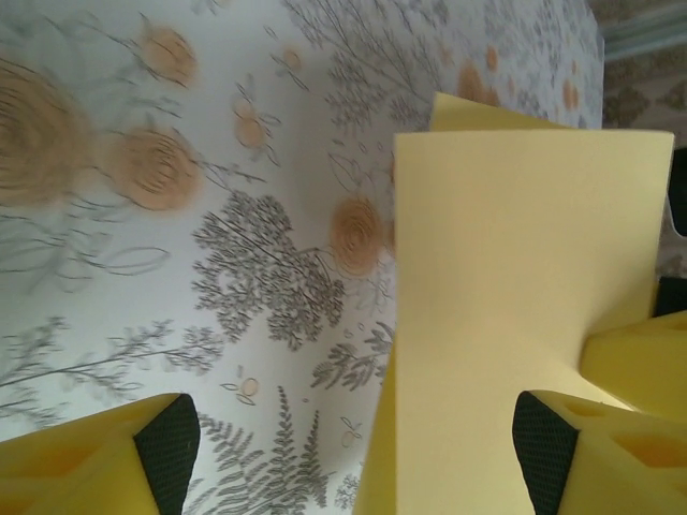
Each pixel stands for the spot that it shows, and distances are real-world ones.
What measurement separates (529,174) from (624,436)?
0.085 meters

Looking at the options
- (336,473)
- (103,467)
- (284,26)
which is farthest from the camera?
(336,473)

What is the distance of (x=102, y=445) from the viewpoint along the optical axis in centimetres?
6.8

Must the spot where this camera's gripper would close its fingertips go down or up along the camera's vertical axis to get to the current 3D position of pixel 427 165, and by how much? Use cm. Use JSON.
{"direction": "up", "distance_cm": 6.2}

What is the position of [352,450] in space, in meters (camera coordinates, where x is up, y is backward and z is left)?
(-0.101, -0.219, -0.003)

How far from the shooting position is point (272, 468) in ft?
0.586

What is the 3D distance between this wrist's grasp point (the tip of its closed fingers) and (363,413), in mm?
140

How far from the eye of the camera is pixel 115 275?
13.0 cm

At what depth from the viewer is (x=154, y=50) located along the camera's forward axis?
138mm

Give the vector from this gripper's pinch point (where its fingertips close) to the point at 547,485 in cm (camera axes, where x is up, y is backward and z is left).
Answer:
(-0.9, 1.5, -3.6)

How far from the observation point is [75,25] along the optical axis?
0.396ft

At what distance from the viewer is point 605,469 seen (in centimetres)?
6.1

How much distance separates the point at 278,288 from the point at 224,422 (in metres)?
0.057

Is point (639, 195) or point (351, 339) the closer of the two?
point (639, 195)

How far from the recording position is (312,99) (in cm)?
19.3

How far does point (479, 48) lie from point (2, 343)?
13.64 inches

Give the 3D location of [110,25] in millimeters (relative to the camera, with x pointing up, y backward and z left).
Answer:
(72, -128, 73)

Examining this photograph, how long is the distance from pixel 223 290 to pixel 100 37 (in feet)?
0.298

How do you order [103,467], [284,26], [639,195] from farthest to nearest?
1. [284,26]
2. [639,195]
3. [103,467]

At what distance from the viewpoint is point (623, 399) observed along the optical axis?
131mm

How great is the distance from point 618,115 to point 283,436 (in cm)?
80.7

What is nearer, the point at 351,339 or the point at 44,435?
the point at 44,435

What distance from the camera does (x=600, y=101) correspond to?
67.2 cm

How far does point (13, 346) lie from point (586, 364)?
0.568 feet

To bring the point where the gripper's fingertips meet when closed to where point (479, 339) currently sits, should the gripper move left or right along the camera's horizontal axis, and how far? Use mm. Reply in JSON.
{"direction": "right", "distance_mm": 41}

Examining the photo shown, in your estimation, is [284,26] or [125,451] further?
[284,26]

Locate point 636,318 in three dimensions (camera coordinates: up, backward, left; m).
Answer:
(-0.021, -0.147, -0.102)
